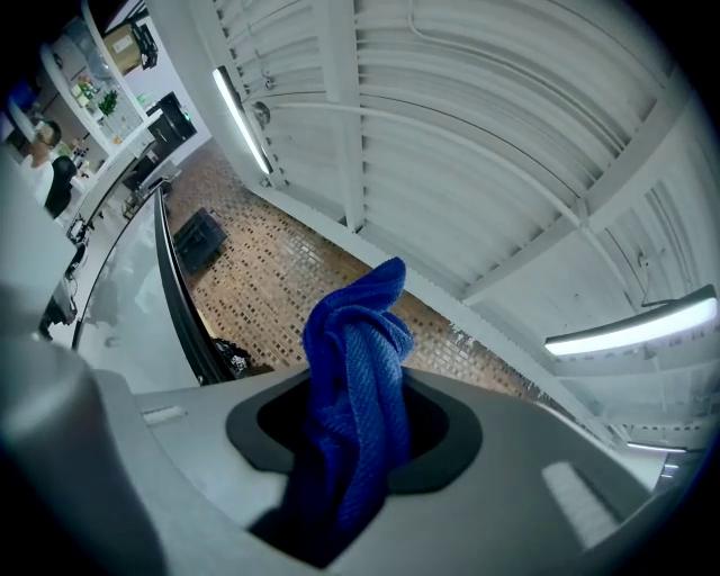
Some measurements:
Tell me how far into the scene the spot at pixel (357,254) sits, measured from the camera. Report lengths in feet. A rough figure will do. 6 ft
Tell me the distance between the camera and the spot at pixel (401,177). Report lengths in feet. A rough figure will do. 4 ft
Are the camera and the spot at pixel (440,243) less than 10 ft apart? yes
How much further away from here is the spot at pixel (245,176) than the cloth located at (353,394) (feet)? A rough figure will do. 7 ft
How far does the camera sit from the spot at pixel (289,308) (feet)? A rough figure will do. 5 ft
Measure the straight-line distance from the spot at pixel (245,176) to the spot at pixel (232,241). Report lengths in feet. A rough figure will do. 4 ft
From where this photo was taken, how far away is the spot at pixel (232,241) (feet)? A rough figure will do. 7 ft
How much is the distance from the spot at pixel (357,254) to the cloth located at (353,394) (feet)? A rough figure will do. 6 ft
